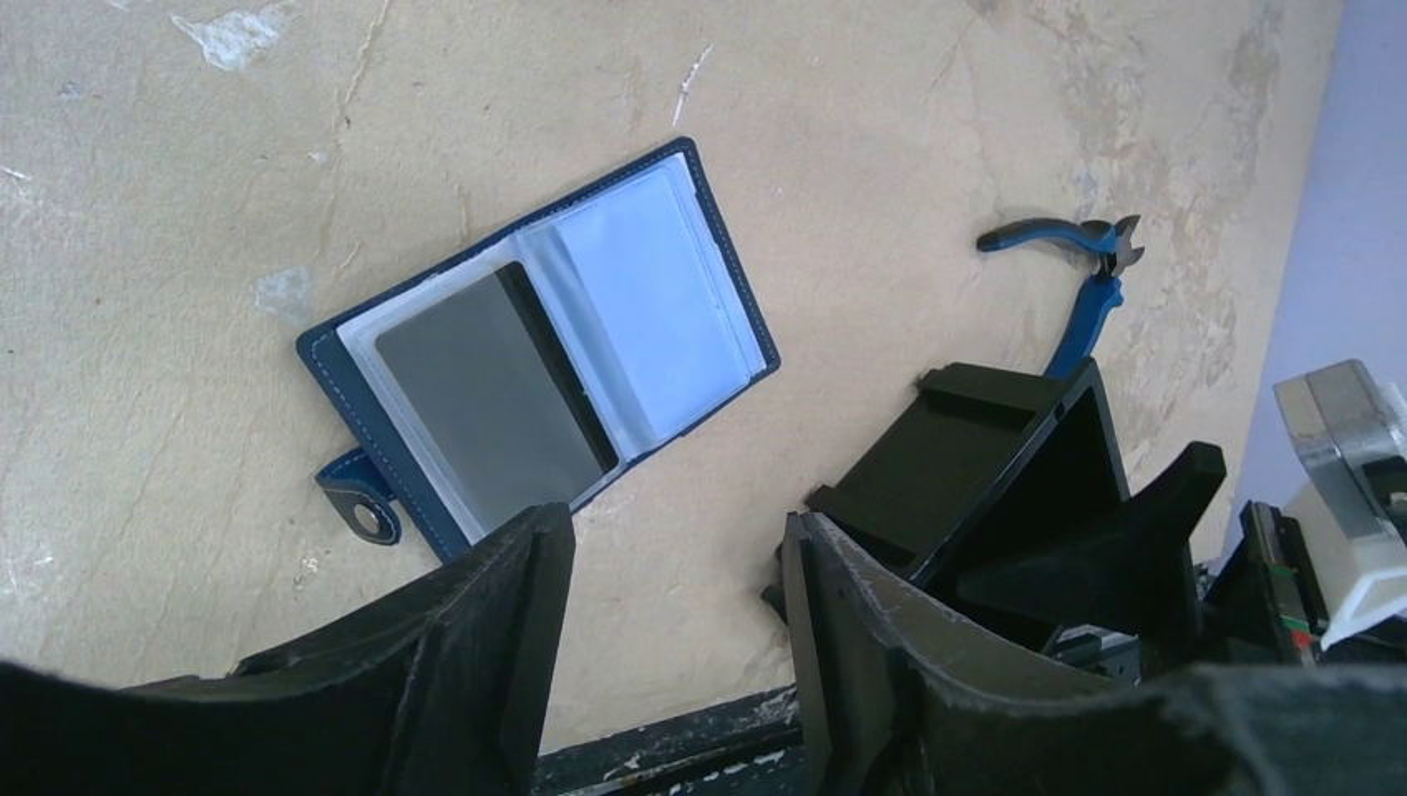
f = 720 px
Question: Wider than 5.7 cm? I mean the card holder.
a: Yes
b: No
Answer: a

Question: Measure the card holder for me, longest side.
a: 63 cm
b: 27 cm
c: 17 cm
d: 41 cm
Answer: c

